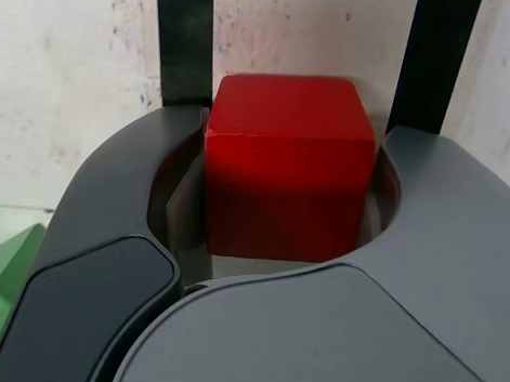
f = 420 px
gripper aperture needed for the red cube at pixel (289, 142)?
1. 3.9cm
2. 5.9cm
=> 1. 3.9cm
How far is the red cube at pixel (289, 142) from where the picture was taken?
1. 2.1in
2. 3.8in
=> 2. 3.8in
